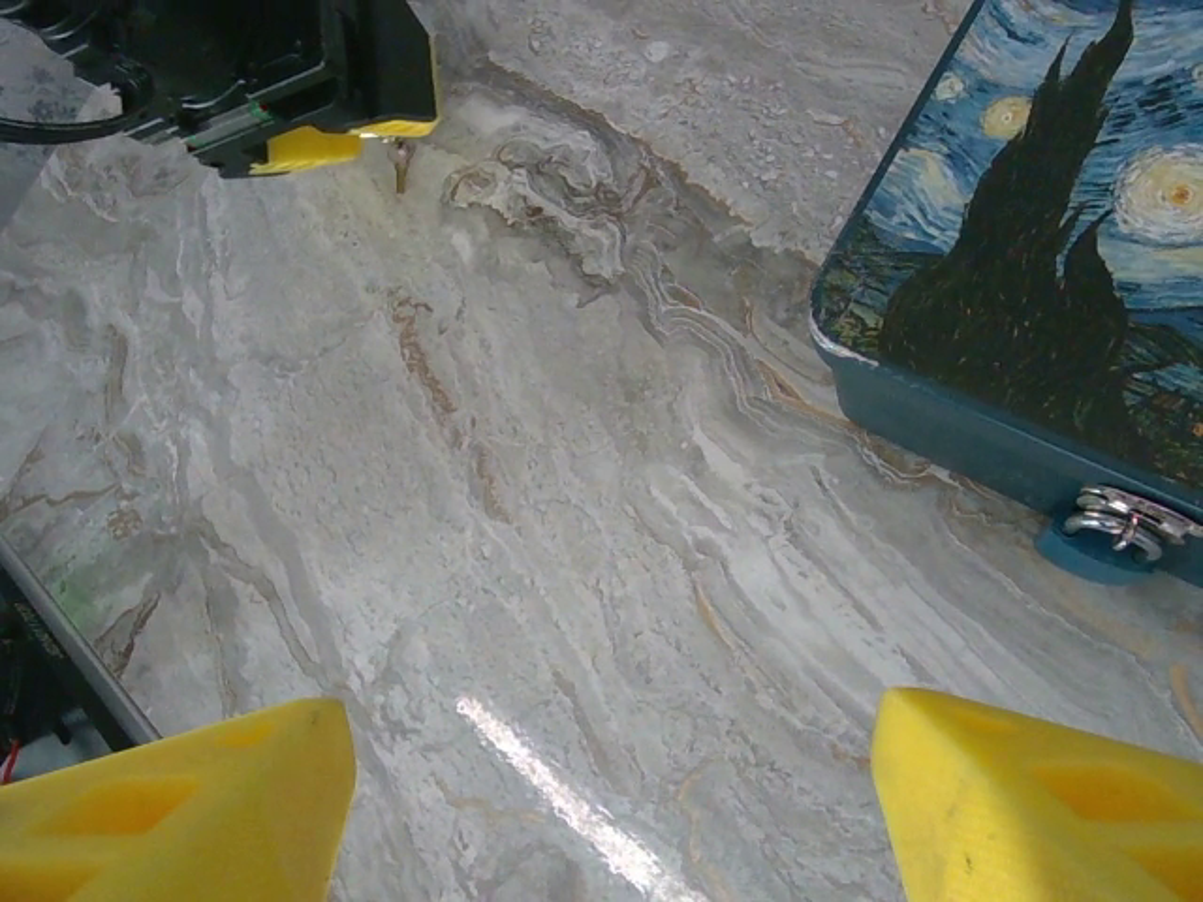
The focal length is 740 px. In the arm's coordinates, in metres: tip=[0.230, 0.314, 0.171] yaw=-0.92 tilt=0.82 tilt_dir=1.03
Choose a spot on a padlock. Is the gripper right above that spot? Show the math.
Padlock: at (1113, 527)
Going straight down, the gripper lands at: (790, 700)
Error right in the picture ~ 0.085 m
Error up in the picture ~ 0.039 m
Picture right, in the arm's axes = (cos(yaw), sin(yaw)) = (cos(-0.92), sin(-0.92)) = (0.606, -0.796)
Picture up, in the arm's axes = (-sin(yaw), cos(yaw)) = (0.796, 0.606)
Move = error right * picture right + error up * picture up = 0.085 * (0.606, -0.796) + 0.039 * (0.796, 0.606) = (0.083, -0.044) m
New position = tip + move = (0.230, 0.314) + (0.083, -0.044) = (0.313, 0.270) m
Distance to move = sqrt(0.083**2 + (-0.044)**2) = 0.094 m
Lined up (within 0.02 m)? 0.094 >= 0.02, so no
